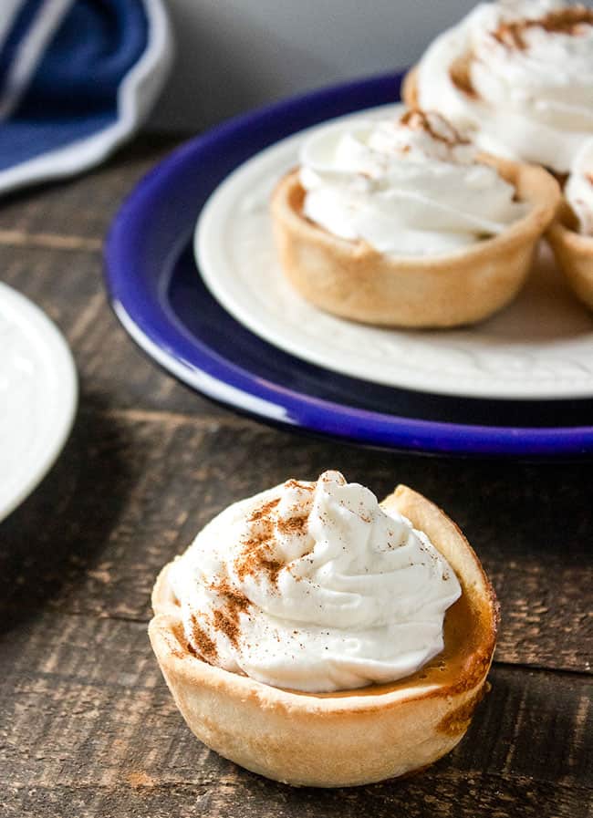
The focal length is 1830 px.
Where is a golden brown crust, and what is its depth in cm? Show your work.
Location: (343, 716)
Opposite edges: (192, 729), (494, 647)
Apparent size = √((494 - 192)² + (729 - 647)²) = 313 px
Real size ≈ 6.7 cm
Depth = focal length · real size / apparent size = 1830 · 6.7 / 313 = 39.2 cm
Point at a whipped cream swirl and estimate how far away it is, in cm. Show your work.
Location: (314, 589)
Opposite edges: (169, 575), (456, 597)
Apparent size = √((456 - 169)² + (597 - 575)²) = 288 px
Real size ≈ 6.3 cm
Depth = focal length · real size / apparent size = 1830 · 6.3 / 288 = 40.0 cm
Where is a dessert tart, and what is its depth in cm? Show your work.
Location: (351, 710)
Opposite edges: (168, 683), (496, 604)
Apparent size = √((496 - 168)² + (683 - 604)²) = 337 px
Real size ≈ 7.3 cm
Depth = focal length · real size / apparent size = 1830 · 7.3 / 337 = 39.6 cm
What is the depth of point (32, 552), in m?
0.486
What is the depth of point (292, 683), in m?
0.393
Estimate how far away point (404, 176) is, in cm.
52.6
